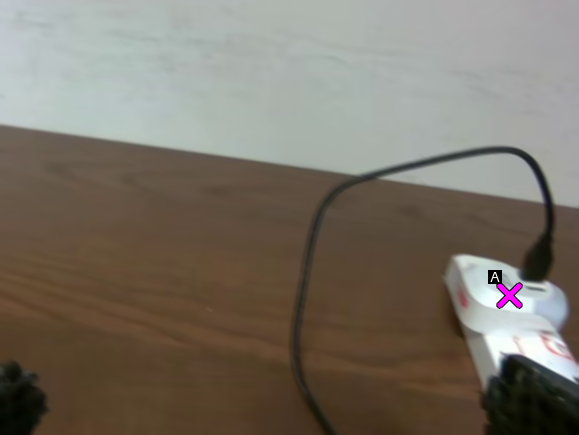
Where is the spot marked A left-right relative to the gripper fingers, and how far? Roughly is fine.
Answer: Something like 177 mm right.
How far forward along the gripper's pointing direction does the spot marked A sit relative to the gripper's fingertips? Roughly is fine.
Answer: Roughly 203 mm.
